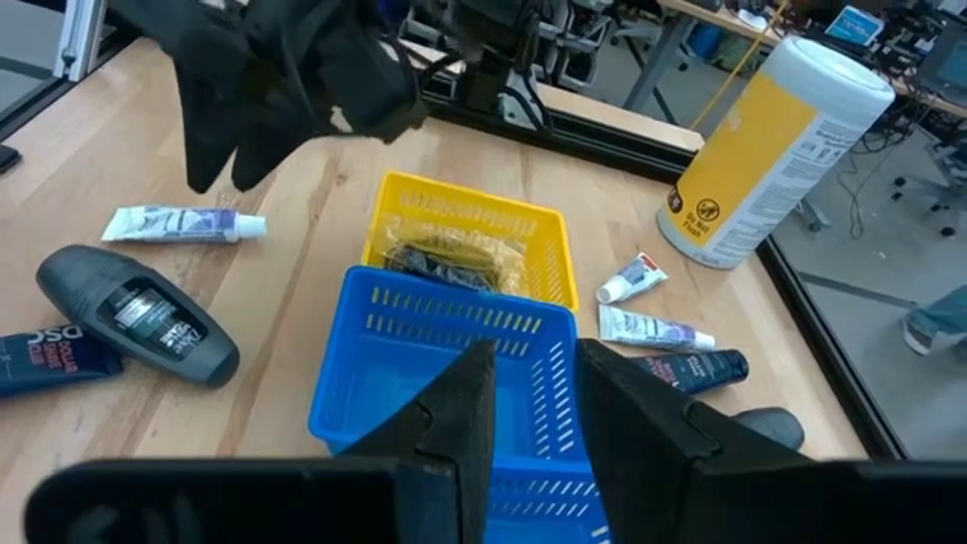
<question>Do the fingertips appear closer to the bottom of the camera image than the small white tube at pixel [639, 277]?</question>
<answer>yes</answer>
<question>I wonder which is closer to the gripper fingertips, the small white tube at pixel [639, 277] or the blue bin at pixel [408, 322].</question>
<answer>blue bin</answer>
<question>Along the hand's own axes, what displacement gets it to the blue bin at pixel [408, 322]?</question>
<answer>6.4 cm to the left, then 9.1 cm down, then 20.4 cm forward</answer>
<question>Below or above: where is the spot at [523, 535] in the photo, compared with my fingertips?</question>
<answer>below</answer>
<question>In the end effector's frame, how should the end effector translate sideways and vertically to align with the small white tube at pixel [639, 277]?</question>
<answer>13.3 cm to the right, then 10.7 cm down</answer>
